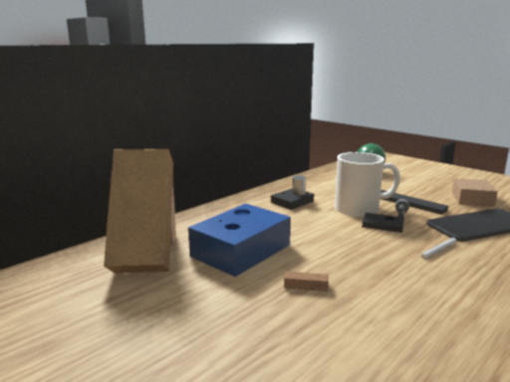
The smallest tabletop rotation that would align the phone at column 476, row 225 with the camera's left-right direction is 20 degrees.
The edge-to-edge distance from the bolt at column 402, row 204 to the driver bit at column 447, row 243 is 9 centimetres.
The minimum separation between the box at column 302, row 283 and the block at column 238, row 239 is 5 centimetres.
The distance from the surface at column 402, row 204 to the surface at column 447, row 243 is 14 centimetres.
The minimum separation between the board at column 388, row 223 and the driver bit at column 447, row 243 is 6 centimetres.
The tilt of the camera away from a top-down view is 71 degrees.
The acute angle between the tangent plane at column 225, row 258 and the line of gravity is 0 degrees.
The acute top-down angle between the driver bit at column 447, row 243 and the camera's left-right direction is 38 degrees.
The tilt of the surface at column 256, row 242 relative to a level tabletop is 90 degrees.
